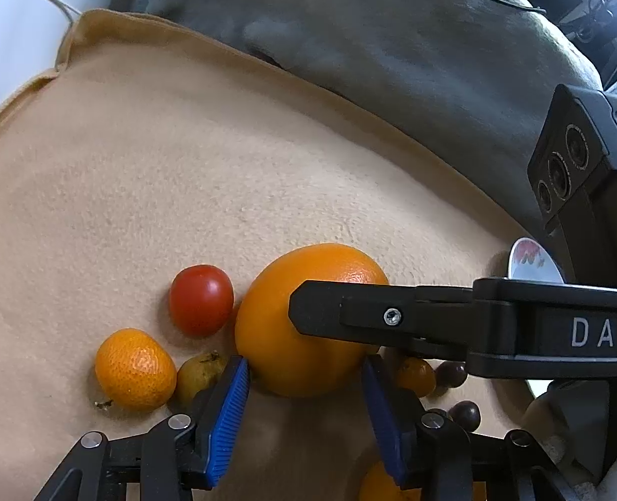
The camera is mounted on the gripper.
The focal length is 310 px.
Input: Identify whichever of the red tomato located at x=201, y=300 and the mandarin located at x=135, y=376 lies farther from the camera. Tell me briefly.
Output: The red tomato is further away.
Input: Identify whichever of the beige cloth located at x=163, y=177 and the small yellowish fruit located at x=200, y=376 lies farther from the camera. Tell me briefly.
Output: The beige cloth is further away.
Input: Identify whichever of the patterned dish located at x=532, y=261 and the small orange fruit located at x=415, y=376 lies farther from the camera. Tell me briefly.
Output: The patterned dish is further away.
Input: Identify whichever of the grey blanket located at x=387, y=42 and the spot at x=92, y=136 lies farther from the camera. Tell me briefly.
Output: The grey blanket located at x=387, y=42 is further away.
